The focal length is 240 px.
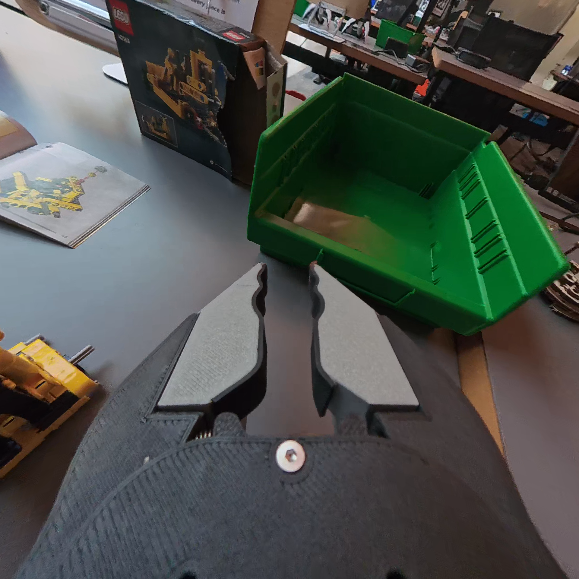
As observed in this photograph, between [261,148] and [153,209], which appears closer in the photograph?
[261,148]

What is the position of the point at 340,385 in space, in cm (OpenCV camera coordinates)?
(1.4, 2.7, 6.8)

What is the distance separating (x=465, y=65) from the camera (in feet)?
4.078

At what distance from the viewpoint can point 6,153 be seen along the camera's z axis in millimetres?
228

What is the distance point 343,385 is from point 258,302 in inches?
1.98

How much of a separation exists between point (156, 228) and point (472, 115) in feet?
7.097

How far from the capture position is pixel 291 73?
10.518 ft

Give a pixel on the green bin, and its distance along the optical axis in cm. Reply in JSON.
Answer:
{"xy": [407, 200], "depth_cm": 37.1}

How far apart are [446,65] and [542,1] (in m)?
6.148

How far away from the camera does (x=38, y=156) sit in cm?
22.4

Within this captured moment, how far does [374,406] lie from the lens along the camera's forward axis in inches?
2.50

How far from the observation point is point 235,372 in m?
0.072

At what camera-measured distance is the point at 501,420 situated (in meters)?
0.164

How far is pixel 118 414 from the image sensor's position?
0.061 meters

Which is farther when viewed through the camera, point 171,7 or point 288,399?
point 171,7

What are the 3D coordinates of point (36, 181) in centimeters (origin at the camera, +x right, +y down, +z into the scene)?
(-21.7, -9.3, 20.8)

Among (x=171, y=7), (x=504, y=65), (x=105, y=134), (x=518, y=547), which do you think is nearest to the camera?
(x=518, y=547)

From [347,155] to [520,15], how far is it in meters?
7.224
